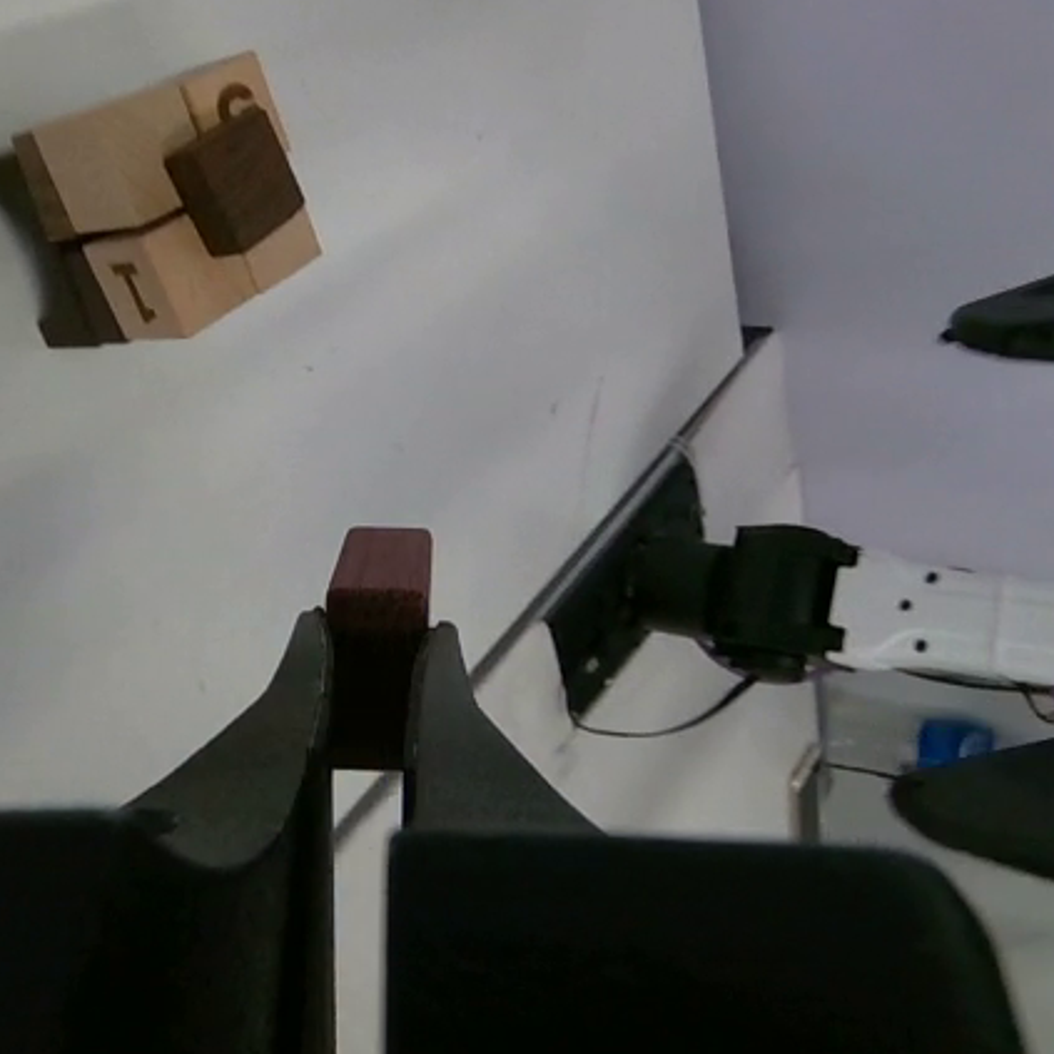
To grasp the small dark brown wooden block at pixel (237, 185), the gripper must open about 0.03m.
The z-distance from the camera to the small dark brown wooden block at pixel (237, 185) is 0.26m.
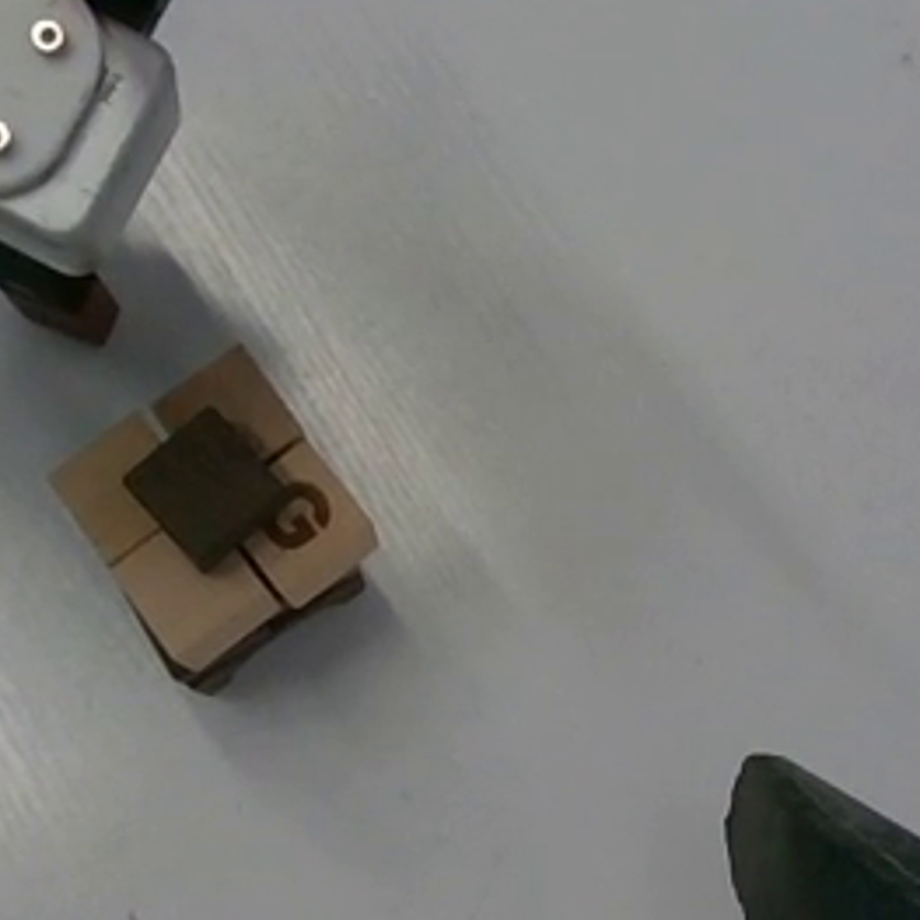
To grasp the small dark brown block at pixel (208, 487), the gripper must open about 0.03m.
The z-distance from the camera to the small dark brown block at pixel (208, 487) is 0.34m.
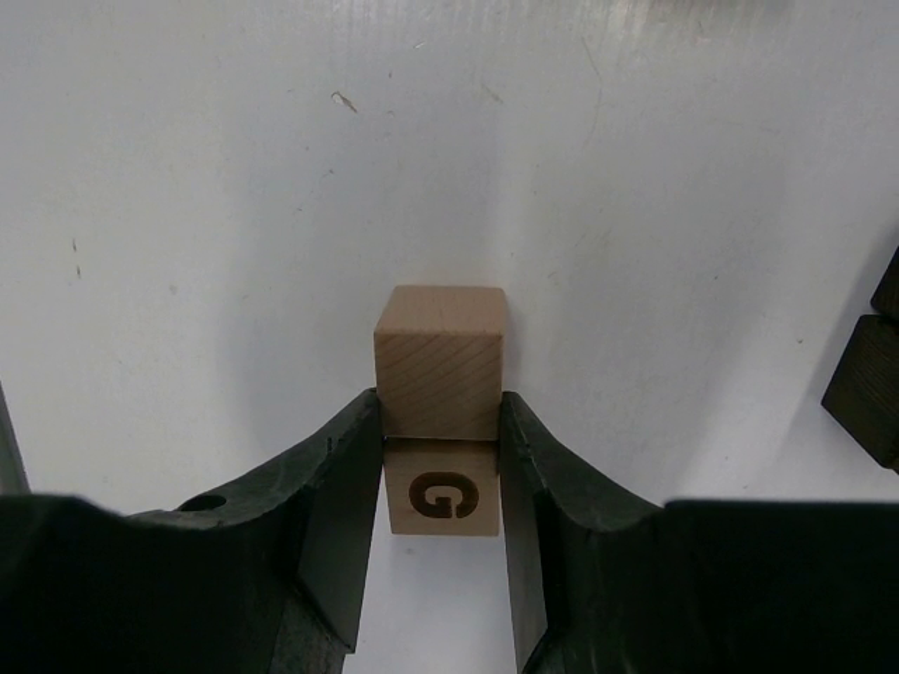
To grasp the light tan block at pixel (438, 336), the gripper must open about 0.03m.
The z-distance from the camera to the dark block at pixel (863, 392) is 0.14m.
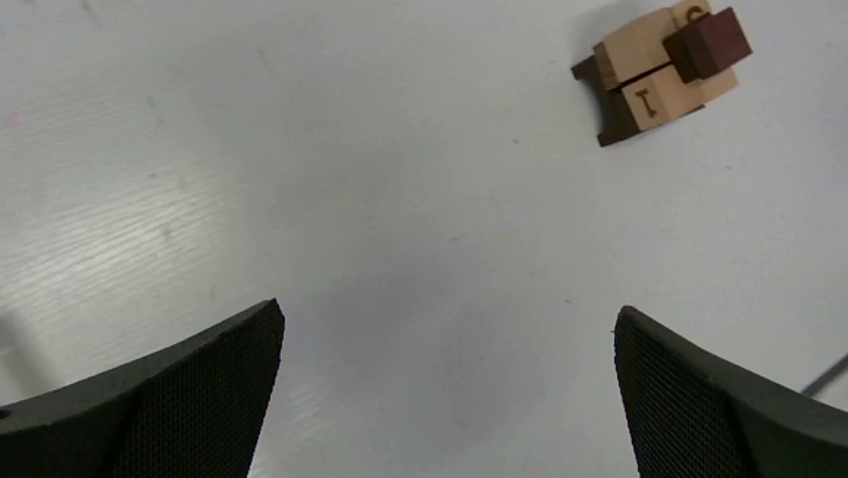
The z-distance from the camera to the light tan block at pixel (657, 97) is 0.34m.
